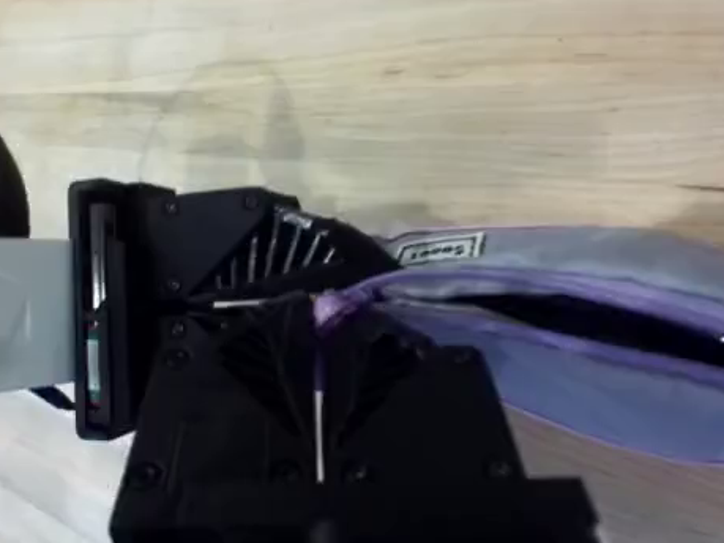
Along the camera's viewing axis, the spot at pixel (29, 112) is 20.2 inches out.
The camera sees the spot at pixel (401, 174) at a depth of 13.3 inches.
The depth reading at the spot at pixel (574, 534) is 4.0 inches.
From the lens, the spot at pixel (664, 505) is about 10.7 inches away.
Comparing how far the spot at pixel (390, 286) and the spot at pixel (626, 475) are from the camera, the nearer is the spot at pixel (390, 286).
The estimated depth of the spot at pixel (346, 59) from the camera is 14.0 inches.
